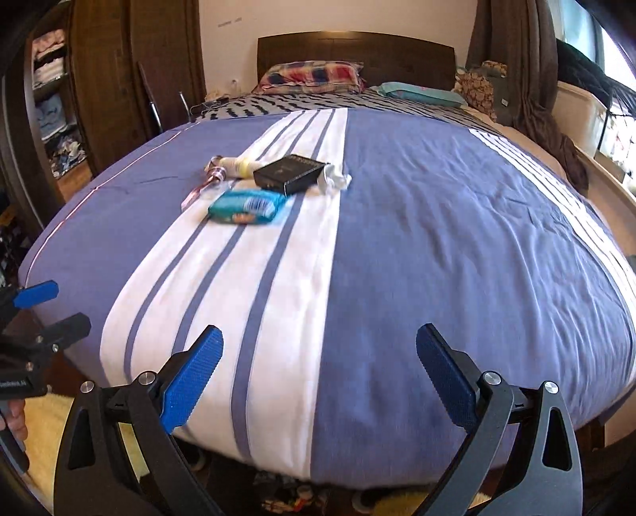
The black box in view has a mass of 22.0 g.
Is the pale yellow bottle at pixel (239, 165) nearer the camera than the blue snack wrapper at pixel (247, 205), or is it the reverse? the blue snack wrapper
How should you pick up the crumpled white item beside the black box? Pinch it gently with light force, since it looks soft and thin and could tear.
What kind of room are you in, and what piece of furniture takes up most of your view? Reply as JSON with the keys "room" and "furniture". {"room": "bedroom", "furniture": "bed"}
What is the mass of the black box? 22.0 g
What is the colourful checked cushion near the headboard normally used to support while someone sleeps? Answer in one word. Head
